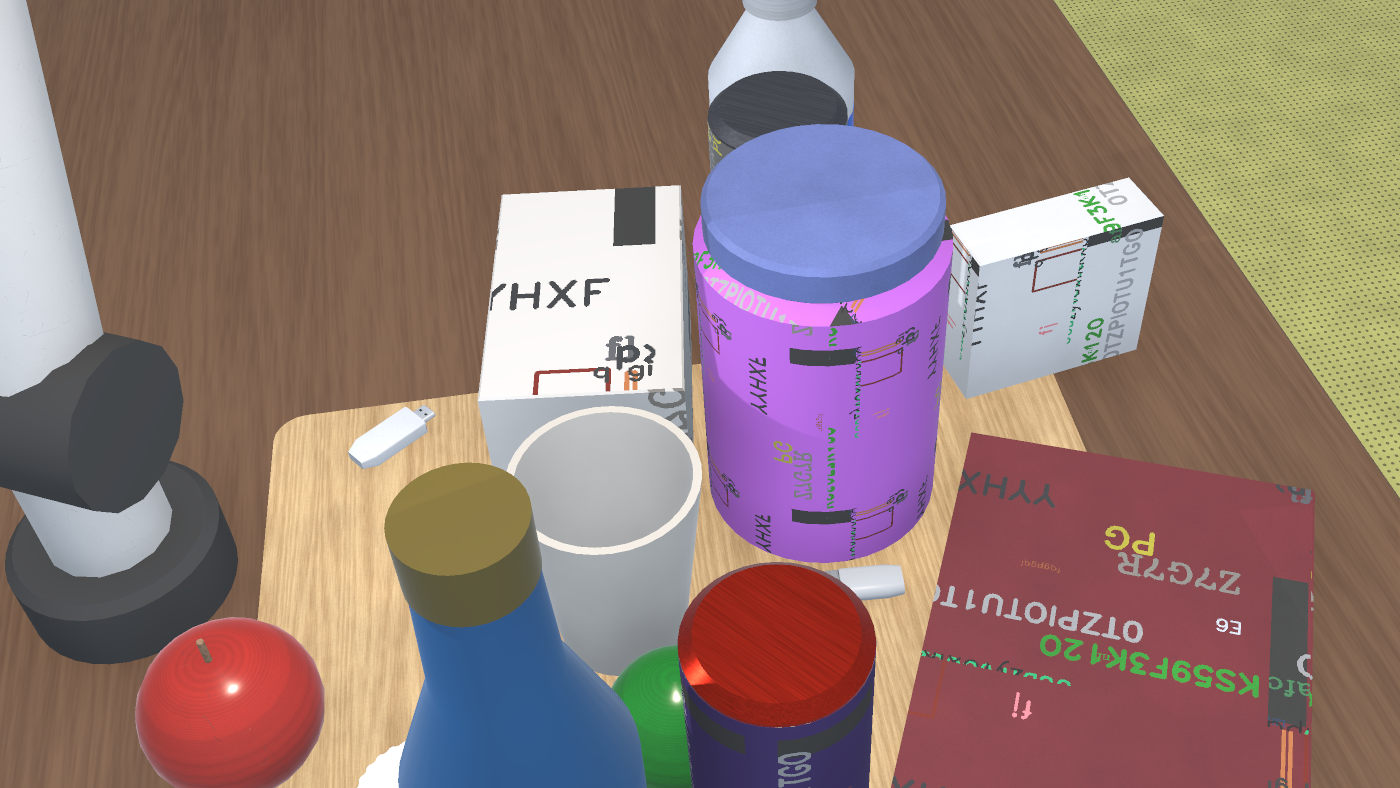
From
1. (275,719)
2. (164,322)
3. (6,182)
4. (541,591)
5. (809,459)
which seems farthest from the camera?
(164,322)

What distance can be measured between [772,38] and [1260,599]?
283mm

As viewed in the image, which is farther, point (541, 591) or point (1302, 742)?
point (1302, 742)

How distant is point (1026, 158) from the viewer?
764 mm

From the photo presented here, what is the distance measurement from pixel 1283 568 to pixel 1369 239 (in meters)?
1.654

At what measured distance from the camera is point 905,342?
51.1 centimetres

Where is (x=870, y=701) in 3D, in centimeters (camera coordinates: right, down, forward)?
(4.6, 8.3, 41.0)

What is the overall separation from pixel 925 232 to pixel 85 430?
28.2 cm

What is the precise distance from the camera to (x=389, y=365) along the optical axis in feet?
2.234

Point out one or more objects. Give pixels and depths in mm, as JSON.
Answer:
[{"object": "jar", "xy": [822, 338], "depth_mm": 499}, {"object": "box", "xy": [586, 311], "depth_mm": 586}]

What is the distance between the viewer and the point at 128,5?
0.915 m

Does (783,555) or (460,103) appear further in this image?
(460,103)

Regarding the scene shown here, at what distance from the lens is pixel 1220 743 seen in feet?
1.673

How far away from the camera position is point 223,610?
58.9 cm

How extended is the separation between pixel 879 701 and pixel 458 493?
0.271 meters

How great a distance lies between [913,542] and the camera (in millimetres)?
594

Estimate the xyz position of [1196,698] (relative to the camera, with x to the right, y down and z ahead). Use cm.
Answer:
(17.0, 10.4, 52.3)

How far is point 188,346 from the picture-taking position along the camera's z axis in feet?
2.286
